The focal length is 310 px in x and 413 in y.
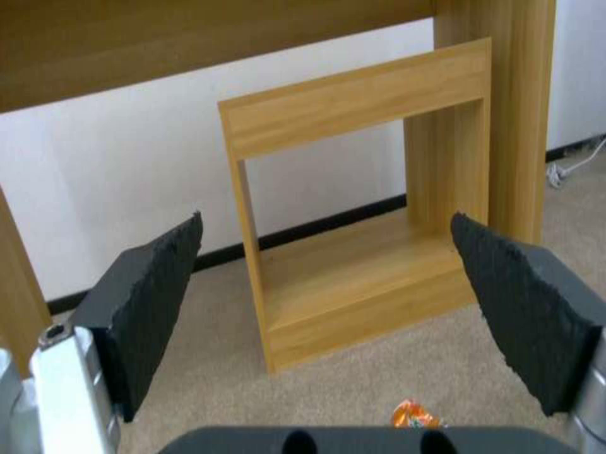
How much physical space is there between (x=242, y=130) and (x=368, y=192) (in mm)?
809

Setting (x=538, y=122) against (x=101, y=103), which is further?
(x=101, y=103)

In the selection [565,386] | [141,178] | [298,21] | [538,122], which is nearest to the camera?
[565,386]

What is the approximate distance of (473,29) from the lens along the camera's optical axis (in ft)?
2.541

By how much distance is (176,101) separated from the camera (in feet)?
3.636

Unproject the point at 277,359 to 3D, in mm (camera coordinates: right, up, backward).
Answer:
(-65, -240, -728)

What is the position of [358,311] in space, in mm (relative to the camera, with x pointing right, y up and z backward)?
(130, -157, -740)

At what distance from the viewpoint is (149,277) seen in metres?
0.086

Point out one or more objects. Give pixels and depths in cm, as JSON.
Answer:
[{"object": "can", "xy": [413, 415], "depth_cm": 53.6}]

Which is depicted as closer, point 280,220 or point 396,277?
point 396,277

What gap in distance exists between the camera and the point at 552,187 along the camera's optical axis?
1254 millimetres

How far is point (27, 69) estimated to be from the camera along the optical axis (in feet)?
2.546

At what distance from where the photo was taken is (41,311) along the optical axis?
89.3 cm

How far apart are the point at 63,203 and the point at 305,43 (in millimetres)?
968

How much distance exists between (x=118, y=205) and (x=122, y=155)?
0.143m

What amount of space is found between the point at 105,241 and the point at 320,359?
3.023ft

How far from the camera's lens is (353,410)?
61.3cm

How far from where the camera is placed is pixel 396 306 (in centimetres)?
75.6
